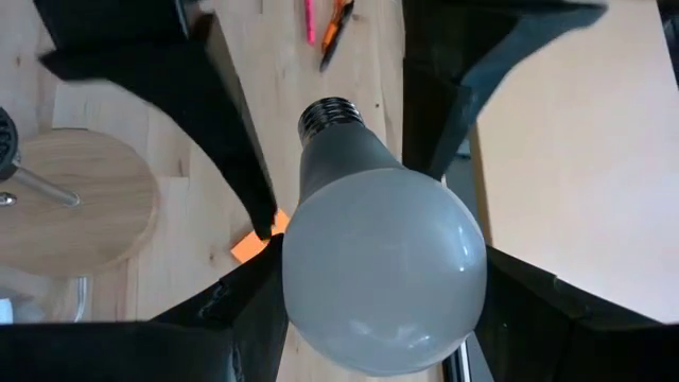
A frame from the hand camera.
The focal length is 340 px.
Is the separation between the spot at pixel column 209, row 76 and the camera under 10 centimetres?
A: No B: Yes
B
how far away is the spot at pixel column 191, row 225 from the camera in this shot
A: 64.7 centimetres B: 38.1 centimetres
B
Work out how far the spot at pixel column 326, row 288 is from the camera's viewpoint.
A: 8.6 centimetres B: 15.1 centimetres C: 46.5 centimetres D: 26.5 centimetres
A
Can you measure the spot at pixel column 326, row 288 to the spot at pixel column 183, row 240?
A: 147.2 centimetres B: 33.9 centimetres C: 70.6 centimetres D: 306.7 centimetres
B
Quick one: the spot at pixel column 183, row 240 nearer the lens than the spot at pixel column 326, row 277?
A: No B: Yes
A
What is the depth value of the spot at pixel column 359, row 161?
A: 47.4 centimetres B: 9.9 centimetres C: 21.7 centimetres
B
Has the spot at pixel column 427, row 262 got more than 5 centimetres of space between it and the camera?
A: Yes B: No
A
